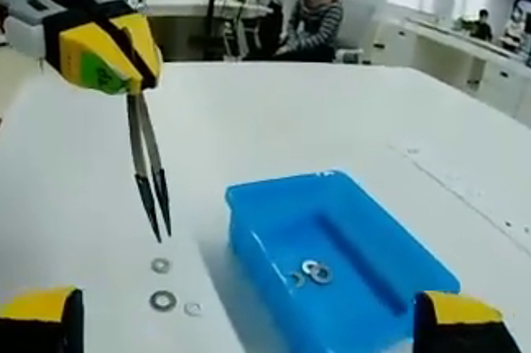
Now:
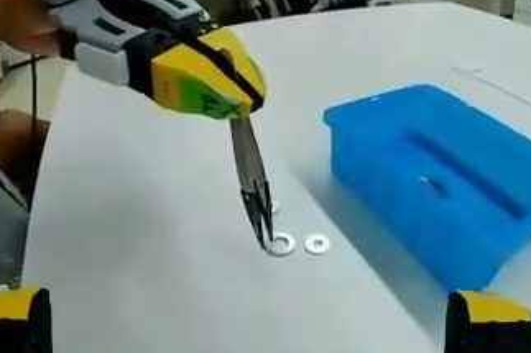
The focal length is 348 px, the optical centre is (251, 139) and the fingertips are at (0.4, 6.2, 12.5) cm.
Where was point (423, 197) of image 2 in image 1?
[296, 288]
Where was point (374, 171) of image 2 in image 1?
[260, 254]
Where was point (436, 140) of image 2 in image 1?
[339, 226]
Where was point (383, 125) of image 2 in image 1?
[285, 208]
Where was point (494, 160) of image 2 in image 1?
[386, 257]
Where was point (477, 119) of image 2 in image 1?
[379, 216]
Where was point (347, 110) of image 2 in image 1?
[250, 191]
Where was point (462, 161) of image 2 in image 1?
[359, 251]
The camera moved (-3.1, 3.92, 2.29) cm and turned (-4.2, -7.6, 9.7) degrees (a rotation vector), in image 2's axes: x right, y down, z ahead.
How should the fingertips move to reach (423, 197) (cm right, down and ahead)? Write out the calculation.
Same point in image 1: (296, 288)
Lens distortion: too large to triangulate
Depth ≈ 17.5 cm
Right of the camera ≈ 9.5 cm
Down from the camera ≈ 3.2 cm
From the fingertips = (right, down, depth) - fingertips = (9.5, 3.2, 17.5) - (0.4, 6.2, 12.5) = (9.1, -3.0, 5.0) cm
Between the fingers? no
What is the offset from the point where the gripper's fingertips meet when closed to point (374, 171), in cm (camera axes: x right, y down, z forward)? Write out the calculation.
Same point in image 1: (260, 254)
Lens distortion: too large to triangulate
Depth ≈ 21.6 cm
Right of the camera ≈ 8.0 cm
Down from the camera ≈ 2.1 cm
From the fingertips = (right, down, depth) - fingertips = (8.0, 2.1, 21.6) - (0.4, 6.2, 12.5) = (7.6, -4.1, 9.1) cm
Between the fingers? no
